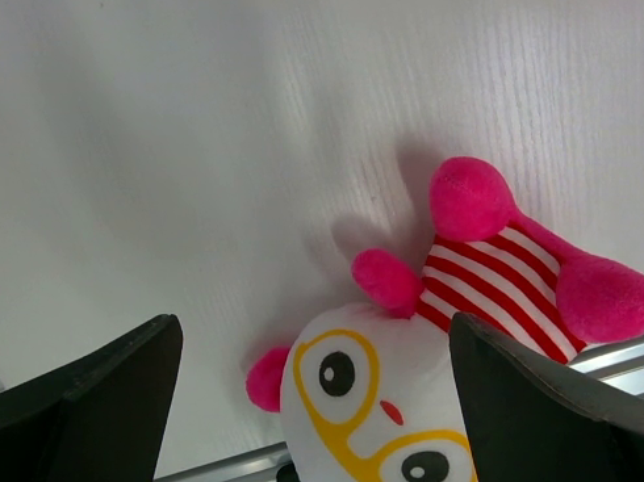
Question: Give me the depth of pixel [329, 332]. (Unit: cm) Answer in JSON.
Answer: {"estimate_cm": 25.4}

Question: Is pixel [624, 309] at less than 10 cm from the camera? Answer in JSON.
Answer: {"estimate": false}

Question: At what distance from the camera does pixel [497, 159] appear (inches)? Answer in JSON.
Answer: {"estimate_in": 10.8}

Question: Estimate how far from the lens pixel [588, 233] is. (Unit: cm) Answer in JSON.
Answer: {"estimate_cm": 29.5}

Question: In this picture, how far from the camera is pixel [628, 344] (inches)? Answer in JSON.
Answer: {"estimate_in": 12.8}

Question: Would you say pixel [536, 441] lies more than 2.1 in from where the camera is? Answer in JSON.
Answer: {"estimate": true}

